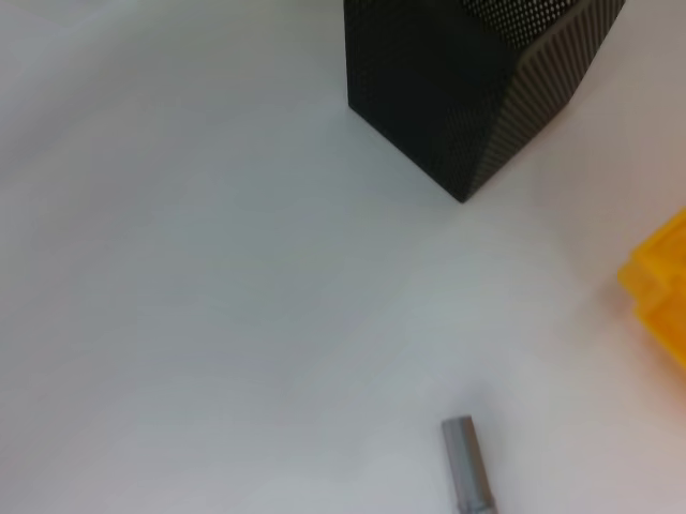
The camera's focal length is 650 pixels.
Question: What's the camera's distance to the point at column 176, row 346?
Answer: around 0.267 meters

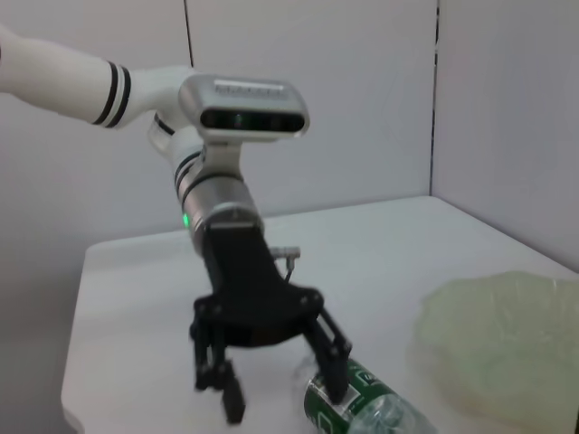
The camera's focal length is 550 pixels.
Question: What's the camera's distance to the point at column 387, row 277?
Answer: around 0.703 meters

